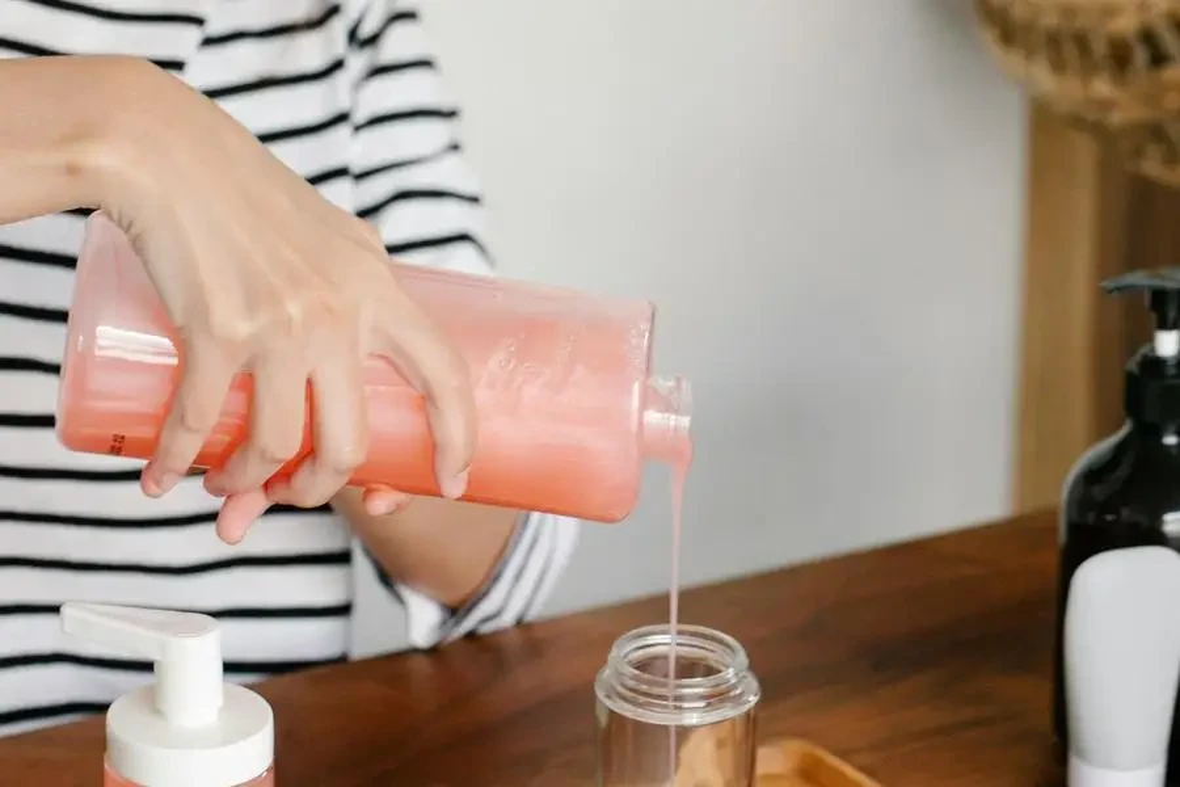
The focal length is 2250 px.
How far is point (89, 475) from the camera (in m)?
0.96
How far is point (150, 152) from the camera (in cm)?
66.9
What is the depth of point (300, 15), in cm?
99.0
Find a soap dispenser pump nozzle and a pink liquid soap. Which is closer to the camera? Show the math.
Soap dispenser pump nozzle: at (165, 649), depth: about 66.3 cm
Pink liquid soap: at (502, 335), depth: about 73.7 cm
Compare the depths: 66.3 < 73.7
Answer: soap dispenser pump nozzle
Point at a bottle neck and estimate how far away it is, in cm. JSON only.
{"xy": [691, 684], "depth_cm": 75.2}
